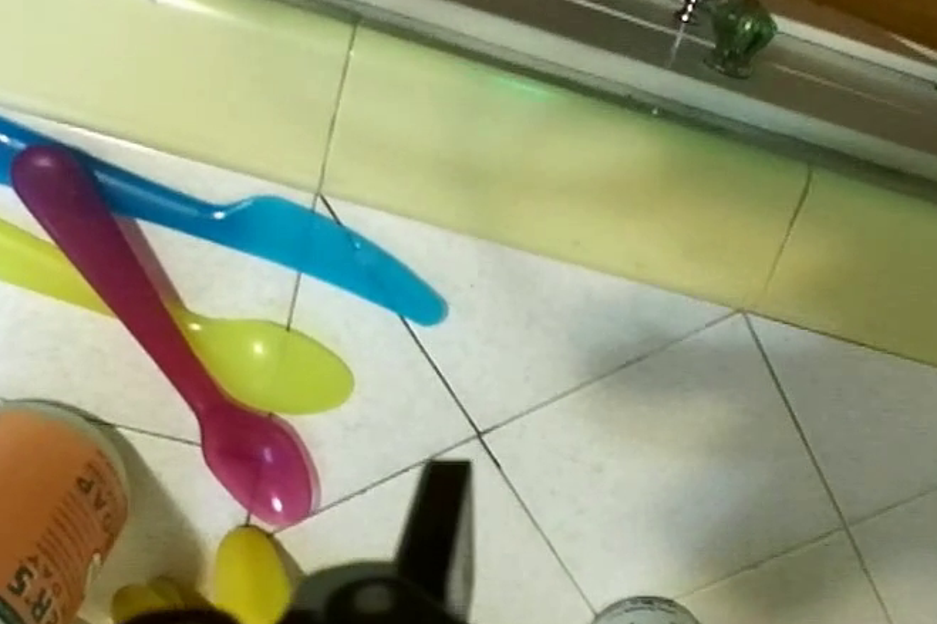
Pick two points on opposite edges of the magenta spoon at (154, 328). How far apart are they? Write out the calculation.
Real size: about 15.6 cm
Edges: (17, 156), (304, 516)
Size in pixels = sqrt((304 - 17)^2 + (516 - 156)^2) = 460 px
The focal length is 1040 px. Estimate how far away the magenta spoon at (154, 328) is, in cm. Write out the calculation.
Distance from the camera = focal length * real size / size in pixels = 1040 * 15.6 / 460 = 35.3 cm
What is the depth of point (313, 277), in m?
0.361
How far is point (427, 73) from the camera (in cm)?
32.2
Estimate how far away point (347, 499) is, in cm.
40.6
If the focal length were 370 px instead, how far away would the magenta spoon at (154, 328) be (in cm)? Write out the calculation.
Distance from the camera = focal length * real size / size in pixels = 370 * 15.6 / 460 = 12.5 cm
